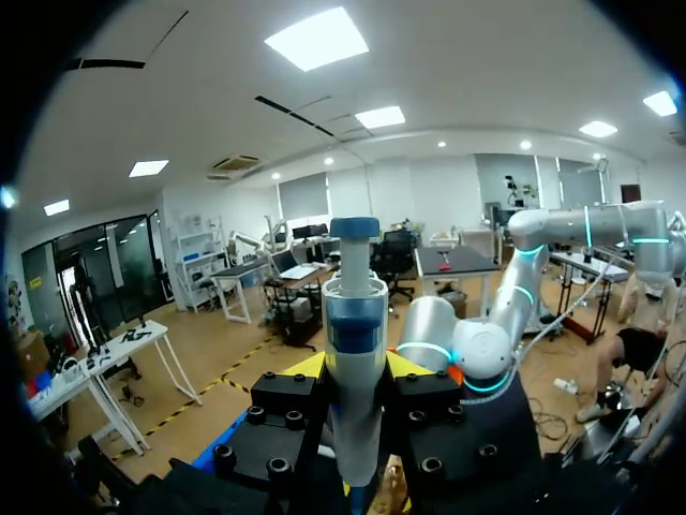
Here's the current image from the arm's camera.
The depth gap between pixel <340, 100> and the farther pixel <376, 151> is 7.1 feet.
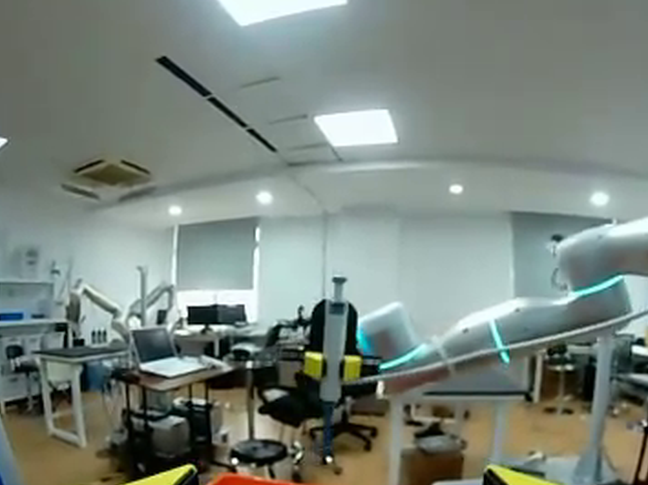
The depth gap between pixel <457, 460> and the farther pixel <424, 124> is 3.8 feet.
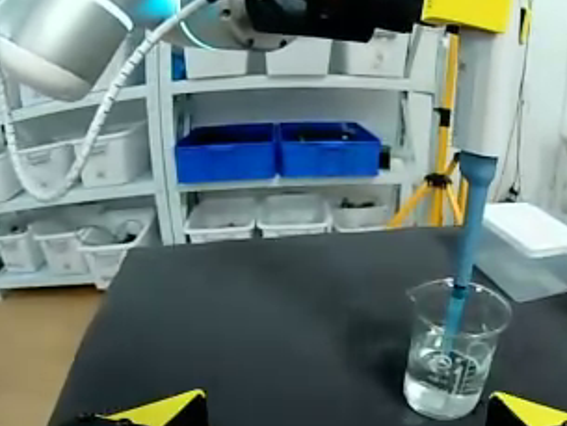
The depth gap between pixel <263, 54> and the farther pixel <525, 164> is 2.4 feet.
